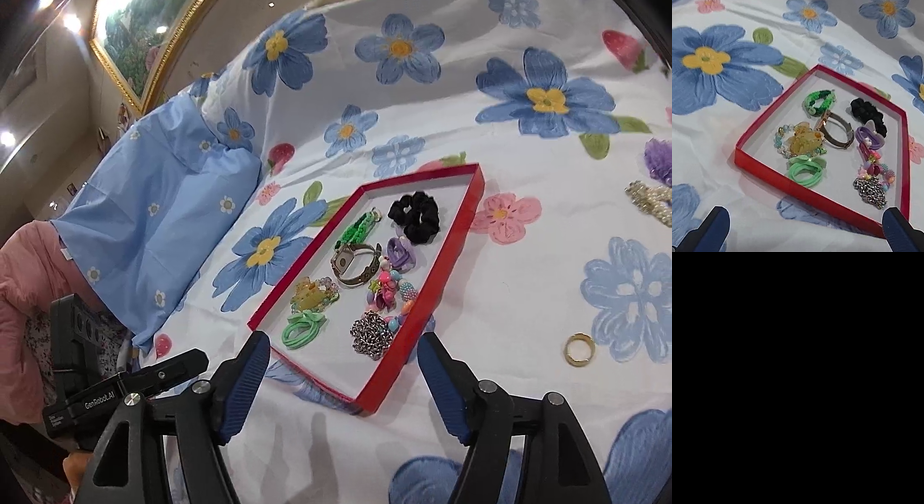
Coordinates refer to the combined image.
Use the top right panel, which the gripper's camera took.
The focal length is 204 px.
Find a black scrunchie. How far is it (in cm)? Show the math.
Position in the image: (867, 111)
Edges: (850, 102), (885, 125)
Size in pixels = √((885 − 850)² + (125 − 102)²) = 42 px
Actual size ≈ 7.4 cm
Depth = focal length × actual size ÷ size in pixels = 204 × 7.4 ÷ 42 = 35.9 cm
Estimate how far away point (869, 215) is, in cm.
23.3
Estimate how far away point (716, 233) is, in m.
0.09
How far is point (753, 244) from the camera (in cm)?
12.9
